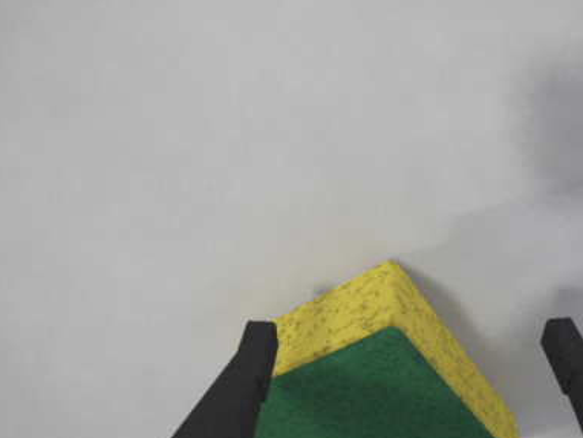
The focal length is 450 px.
### In this picture, how far from the camera is the sponge at 386,406? Reply in plain English.
In this image, the depth of the sponge at 386,406 is roughly 119 millimeters.

### Could you estimate how far pixel 436,247 is from the camera? Reply in plain English.
Along the camera's viewing axis, pixel 436,247 is 135 millimeters out.

### how far away is pixel 205,109 from the camera in this shot
Reply in plain English.
Pixel 205,109 appears at a camera distance of 128 millimeters.

### Between pixel 6,374 and pixel 433,118, which is further from where the shot was taken? Reply in plain English.
Measured from the camera, the farther of pixel 433,118 and pixel 6,374 is pixel 6,374.

### I'm trying to figure out if pixel 224,351 or pixel 312,281 is closer to the camera. Which? Reply in plain English.
Of the two, pixel 224,351 and pixel 312,281, the one nearest the camera is pixel 312,281.

